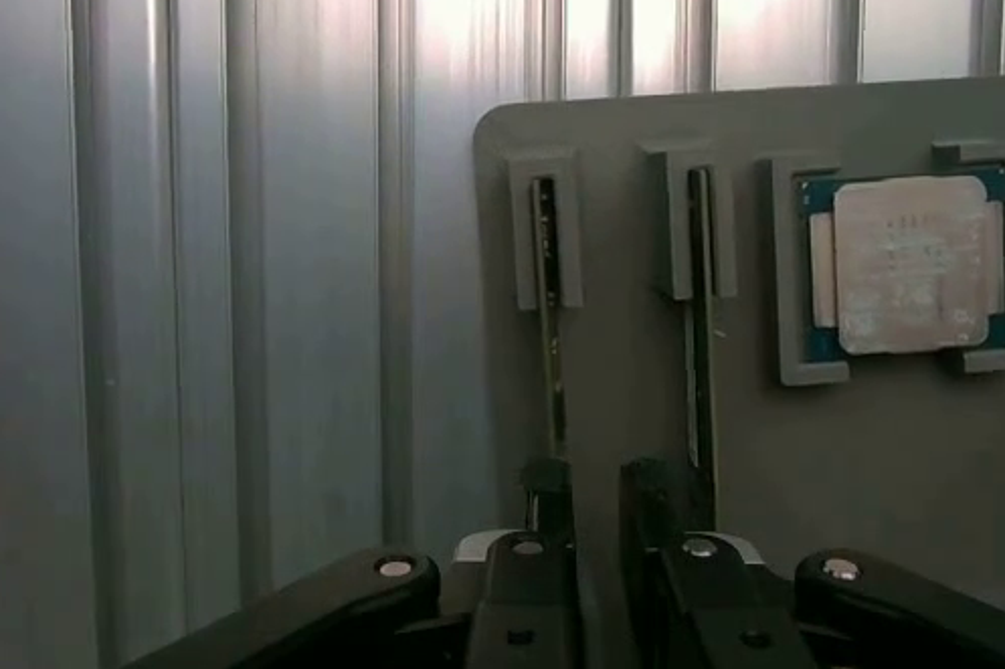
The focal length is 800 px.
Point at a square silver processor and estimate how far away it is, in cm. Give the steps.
Pixel: (910, 283)
Endpoints: (811, 268), (1001, 261)
Size in the image = sqrt((1001 - 811)^2 + (268 - 261)^2) = 190 px
Actual size: about 4.8 cm
Distance = focal length * actual size / size in the image = 800 * 4.8 / 190 = 20.2 cm
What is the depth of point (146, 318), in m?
0.213
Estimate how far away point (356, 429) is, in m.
0.216
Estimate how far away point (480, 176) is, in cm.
20.8
